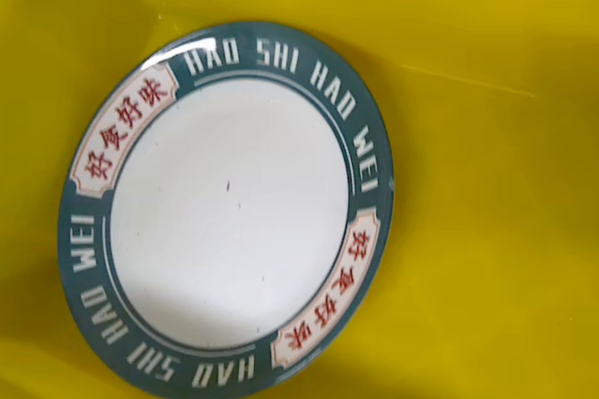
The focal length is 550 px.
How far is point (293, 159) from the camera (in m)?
0.310
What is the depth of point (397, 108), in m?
0.311
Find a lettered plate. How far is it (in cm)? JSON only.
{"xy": [227, 193], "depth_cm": 31.8}
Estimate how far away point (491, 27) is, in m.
0.251
